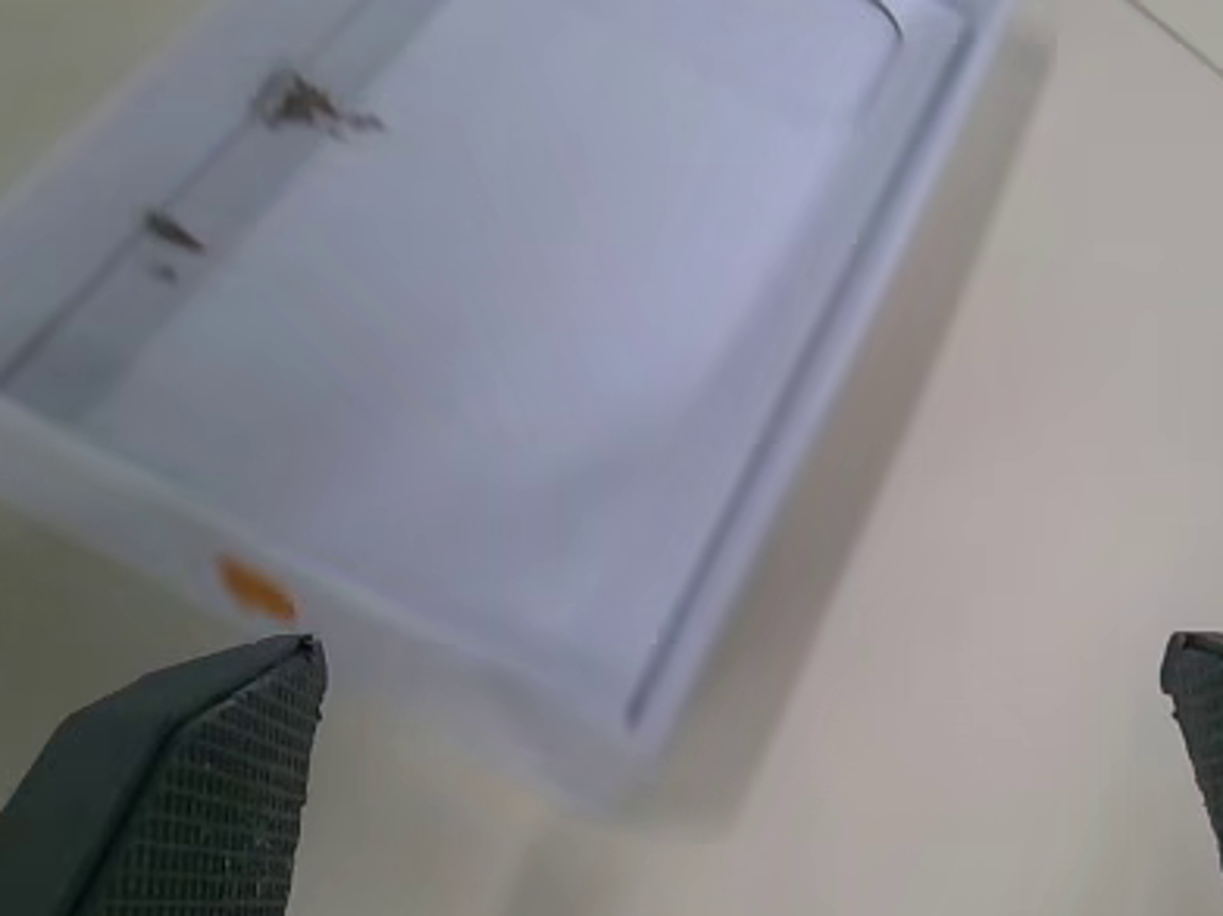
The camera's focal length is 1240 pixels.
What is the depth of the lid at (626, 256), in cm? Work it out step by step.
Real size ≈ 12.6 cm
Endpoints: (195, 30), (915, 408)
Size in the image = √((915 − 195)² + (408 − 30)²) = 813 px
Distance from the camera = focal length × real size ÷ size in the image = 1240 × 12.6 ÷ 813 = 19.2 cm
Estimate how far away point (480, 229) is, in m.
0.191
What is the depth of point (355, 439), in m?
0.169
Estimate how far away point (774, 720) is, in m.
0.166
